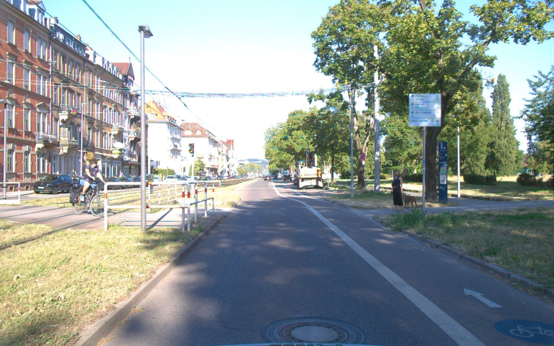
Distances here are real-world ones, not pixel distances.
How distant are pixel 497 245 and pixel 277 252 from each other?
430 cm

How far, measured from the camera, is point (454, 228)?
11.8m

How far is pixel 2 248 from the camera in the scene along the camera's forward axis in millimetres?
8842

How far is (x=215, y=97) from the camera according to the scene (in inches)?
1338

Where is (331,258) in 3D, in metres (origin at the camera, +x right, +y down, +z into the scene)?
(0.95, 1.58, 8.78)

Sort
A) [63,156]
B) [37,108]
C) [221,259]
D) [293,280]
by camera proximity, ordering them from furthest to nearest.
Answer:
[63,156], [37,108], [221,259], [293,280]

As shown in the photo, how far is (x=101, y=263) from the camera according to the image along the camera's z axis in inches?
276

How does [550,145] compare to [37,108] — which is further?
[37,108]

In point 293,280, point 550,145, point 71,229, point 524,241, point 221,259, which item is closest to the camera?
point 293,280

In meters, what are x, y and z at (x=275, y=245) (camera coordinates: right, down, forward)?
(-0.14, 1.56, 10.15)

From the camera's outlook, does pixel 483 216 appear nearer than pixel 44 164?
Yes

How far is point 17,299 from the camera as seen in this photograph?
4.95 m

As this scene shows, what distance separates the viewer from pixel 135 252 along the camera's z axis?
8024mm

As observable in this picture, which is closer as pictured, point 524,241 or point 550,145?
point 524,241

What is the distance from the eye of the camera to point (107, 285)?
573 centimetres

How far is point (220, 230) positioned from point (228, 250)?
307 centimetres

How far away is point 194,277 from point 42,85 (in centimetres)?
4816

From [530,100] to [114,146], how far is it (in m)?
57.3

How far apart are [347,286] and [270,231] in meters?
6.17

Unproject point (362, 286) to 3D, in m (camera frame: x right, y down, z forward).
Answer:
(1.13, 1.55, 6.50)

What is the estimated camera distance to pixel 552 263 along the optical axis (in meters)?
7.28

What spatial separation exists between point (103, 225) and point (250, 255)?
5712 mm

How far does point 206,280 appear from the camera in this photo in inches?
268
